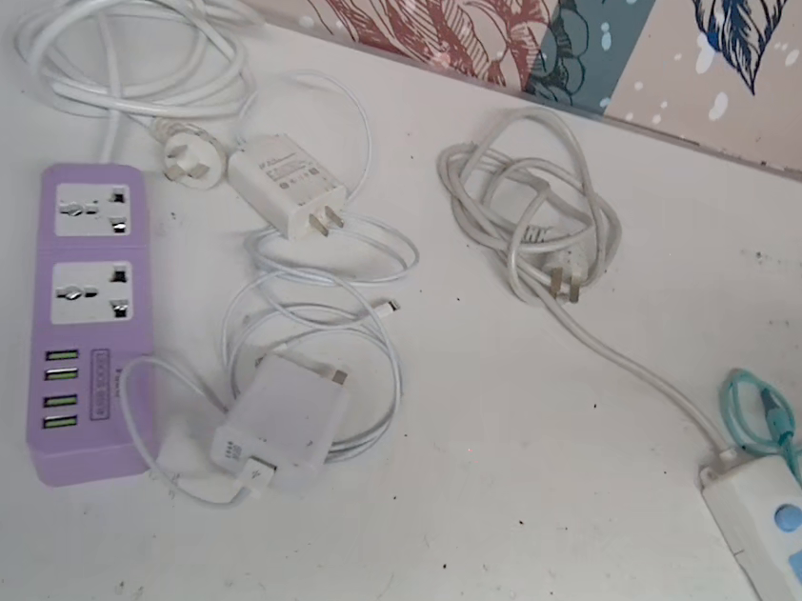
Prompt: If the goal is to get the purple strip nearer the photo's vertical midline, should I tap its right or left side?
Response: left

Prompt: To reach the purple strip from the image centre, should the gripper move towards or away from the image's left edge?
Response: towards

